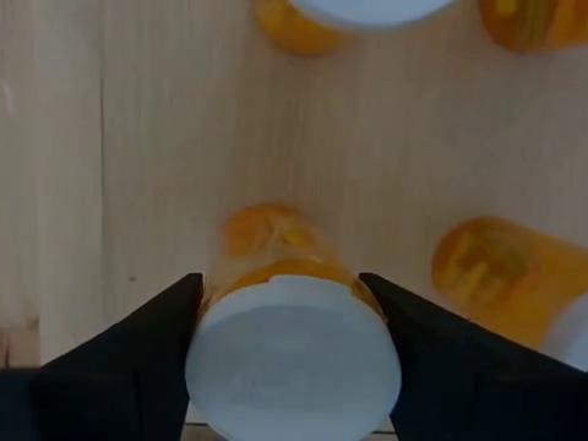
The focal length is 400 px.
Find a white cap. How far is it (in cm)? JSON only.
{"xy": [292, 366], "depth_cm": 7.8}
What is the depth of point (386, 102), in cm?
14.3
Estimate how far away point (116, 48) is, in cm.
13.1
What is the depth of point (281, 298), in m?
0.075
